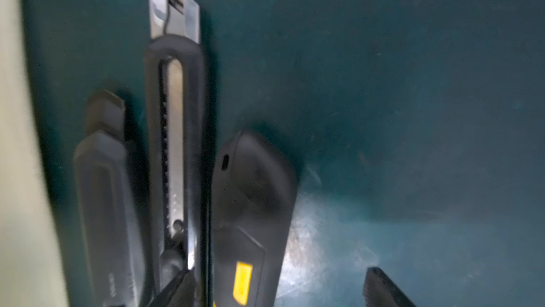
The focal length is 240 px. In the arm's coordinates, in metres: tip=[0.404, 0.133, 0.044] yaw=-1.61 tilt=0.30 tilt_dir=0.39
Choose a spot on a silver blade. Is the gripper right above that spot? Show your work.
Silver blade: at (174, 145)
Where the gripper would land: (275, 276)
Offset right in the image: about -0.047 m
Offset up in the image: about 0.048 m
Image right, in the arm's axes = (cos(yaw), sin(yaw)) = (cos(-1.61), sin(-1.61)) = (-0.039, -0.999)
Image up, in the arm's axes = (-sin(yaw), cos(yaw)) = (0.999, -0.039)
Move = offset right * image right + offset up * image up = -0.047 * (-0.039, -0.999) + 0.048 * (0.999, -0.039) = (0.050, 0.045) m
New position = tip + move = (0.404, 0.133) + (0.050, 0.045) = (0.454, 0.178) m
Length of the move = sqrt(0.050^2 + 0.045^2) = 0.067 m
Lined up (within 0.02 m)? 0.067 >= 0.02, so no
